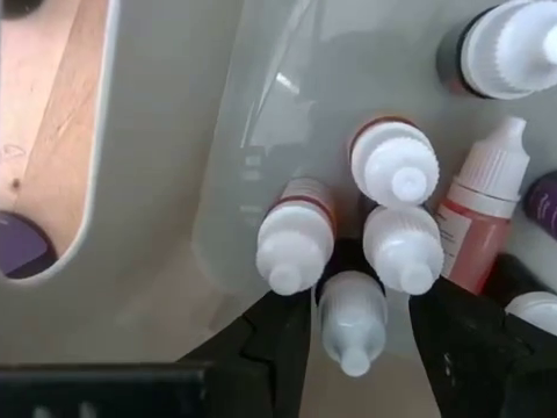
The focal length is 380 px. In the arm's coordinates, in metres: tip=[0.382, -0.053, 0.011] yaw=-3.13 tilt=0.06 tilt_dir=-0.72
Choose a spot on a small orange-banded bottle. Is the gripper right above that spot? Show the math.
Small orange-banded bottle: at (477, 204)
Going straight down, the gripper lands at: (357, 278)
Gap right in the image: about 0.031 m
Gap up in the image: about 0.023 m
Image right, in the arm's axes = (cos(yaw), sin(yaw)) = (cos(-3.13), sin(-3.13)) = (-1.000, -0.012)
Image up, in the arm's axes = (-sin(yaw), cos(yaw)) = (0.012, -1.000)
Move = gap right * image right + gap up * image up = 0.031 * (-1.000, -0.012) + 0.023 * (0.012, -1.000) = (-0.031, -0.023) m
New position = tip + move = (0.382, -0.053) + (-0.031, -0.023) = (0.351, -0.076) m
Length of the move = sqrt((-0.031)^2 + (-0.023)^2) = 0.039 m
Lined up (within 0.02 m)? 0.039 >= 0.02, so no
